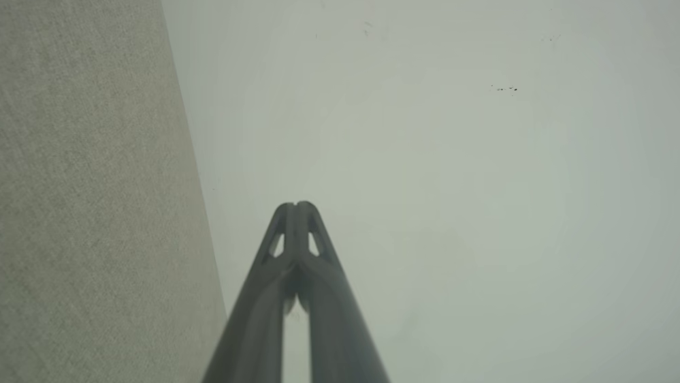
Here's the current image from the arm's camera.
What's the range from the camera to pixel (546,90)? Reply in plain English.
Roughly 0.605 m.
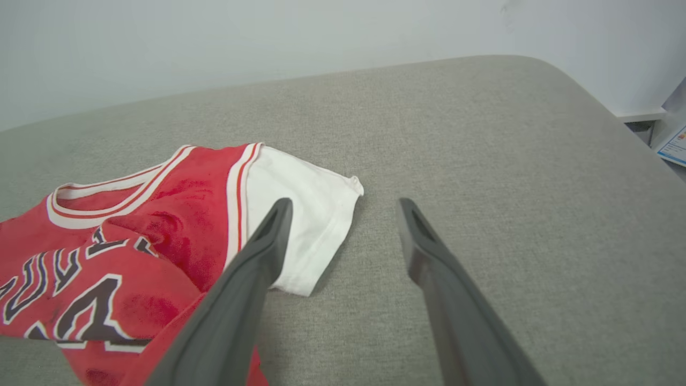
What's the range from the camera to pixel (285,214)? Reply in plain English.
Roughly 0.097 m.
